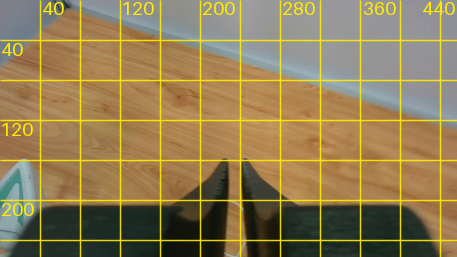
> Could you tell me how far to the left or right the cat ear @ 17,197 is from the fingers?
13.3 centimeters left
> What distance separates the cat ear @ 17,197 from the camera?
14.6 centimeters
